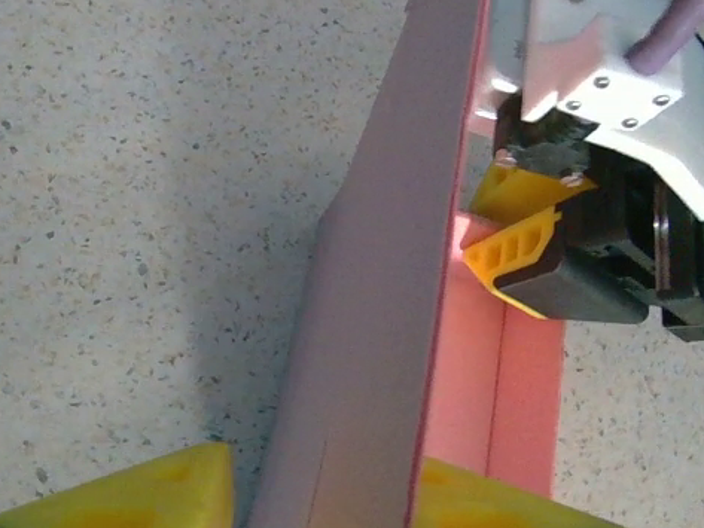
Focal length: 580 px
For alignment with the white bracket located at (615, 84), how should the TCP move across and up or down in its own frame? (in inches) right 2.9in, up 1.9in
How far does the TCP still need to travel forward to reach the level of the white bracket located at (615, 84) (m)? 0.070m
